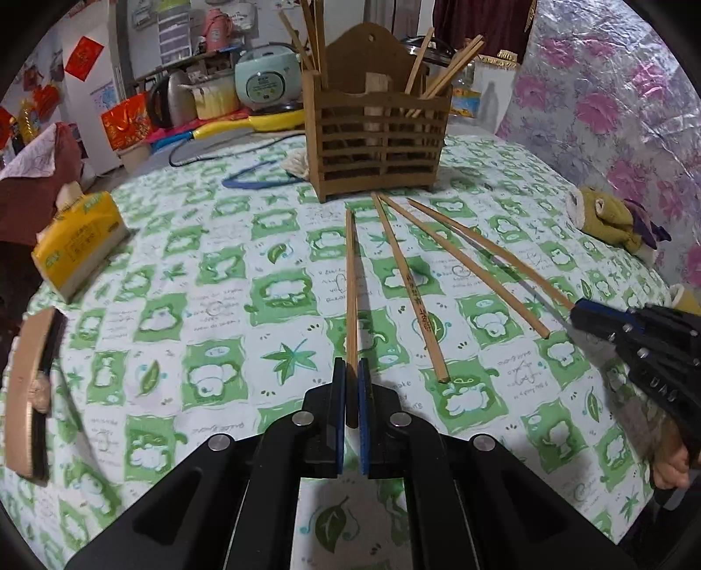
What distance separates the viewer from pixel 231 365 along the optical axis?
0.475 ft

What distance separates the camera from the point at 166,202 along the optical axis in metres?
0.276

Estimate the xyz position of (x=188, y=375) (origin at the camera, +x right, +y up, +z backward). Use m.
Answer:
(-0.099, -0.046, -0.137)

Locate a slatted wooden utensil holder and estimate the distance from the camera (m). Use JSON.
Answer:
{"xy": [377, 145], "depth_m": 0.240}

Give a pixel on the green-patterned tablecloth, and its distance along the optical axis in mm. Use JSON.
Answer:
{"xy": [210, 307], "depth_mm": 171}

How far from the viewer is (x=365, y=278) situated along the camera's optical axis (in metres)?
0.196

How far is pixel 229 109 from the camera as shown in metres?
0.653

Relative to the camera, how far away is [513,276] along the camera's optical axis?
20.3 cm

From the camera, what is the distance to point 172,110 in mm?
589

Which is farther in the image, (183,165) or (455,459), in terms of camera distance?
(183,165)

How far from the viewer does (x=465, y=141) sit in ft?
1.501

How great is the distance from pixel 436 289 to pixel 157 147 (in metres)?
0.947

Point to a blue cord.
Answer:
(252, 184)

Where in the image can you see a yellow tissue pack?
[79,246]

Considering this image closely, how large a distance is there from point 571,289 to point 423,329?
16.9 centimetres

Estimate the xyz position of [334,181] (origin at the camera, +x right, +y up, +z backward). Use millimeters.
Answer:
(-18, 119, -255)

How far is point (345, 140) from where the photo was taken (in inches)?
8.96

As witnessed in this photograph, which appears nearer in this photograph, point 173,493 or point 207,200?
point 173,493

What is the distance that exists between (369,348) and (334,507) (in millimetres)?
93

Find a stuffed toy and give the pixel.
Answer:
(609, 219)

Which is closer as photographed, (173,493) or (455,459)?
(173,493)

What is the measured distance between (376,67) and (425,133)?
0.319ft
